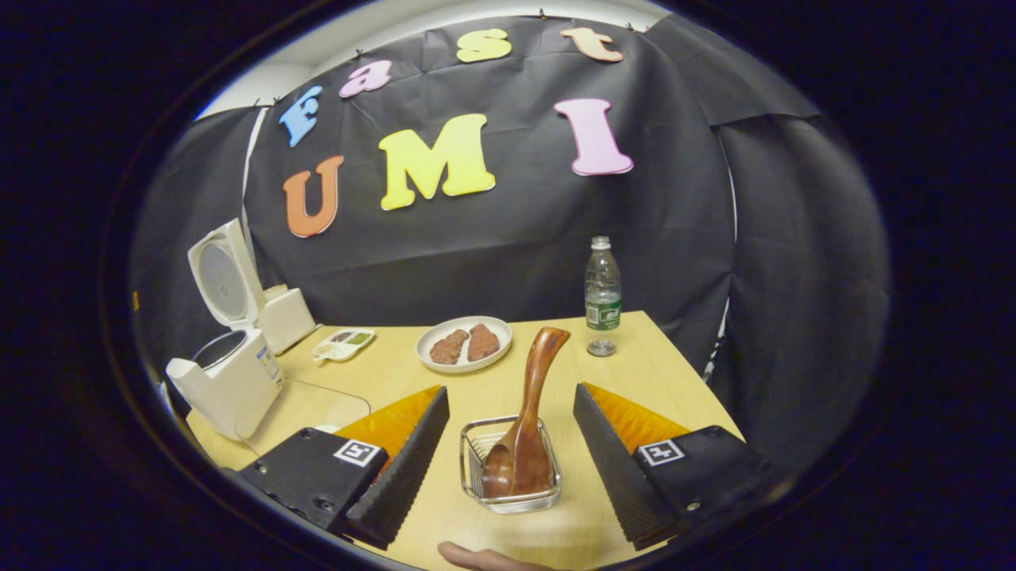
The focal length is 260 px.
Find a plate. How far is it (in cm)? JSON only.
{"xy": [463, 323], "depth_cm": 59.6}
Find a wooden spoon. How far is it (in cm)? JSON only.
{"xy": [517, 446], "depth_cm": 16.6}
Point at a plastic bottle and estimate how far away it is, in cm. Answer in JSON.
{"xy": [601, 268], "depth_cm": 39.2}
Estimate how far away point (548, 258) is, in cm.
71.0
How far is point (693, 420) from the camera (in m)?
0.22
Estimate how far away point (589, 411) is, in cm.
11.8
